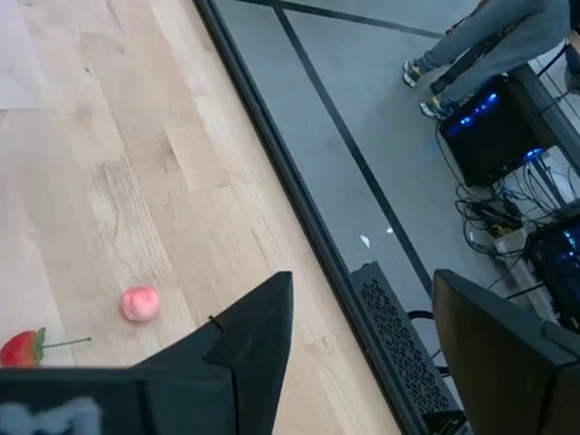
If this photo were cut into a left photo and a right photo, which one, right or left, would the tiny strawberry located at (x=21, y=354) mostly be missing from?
Right
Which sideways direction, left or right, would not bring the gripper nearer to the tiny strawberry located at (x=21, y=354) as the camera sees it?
Right
